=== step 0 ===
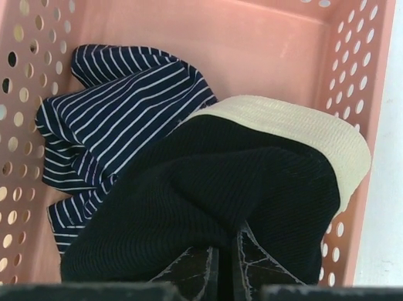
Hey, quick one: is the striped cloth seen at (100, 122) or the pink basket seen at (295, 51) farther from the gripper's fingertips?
pink basket
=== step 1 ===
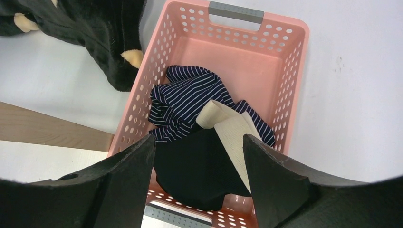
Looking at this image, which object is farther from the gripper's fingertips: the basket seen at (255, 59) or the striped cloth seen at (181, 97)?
basket
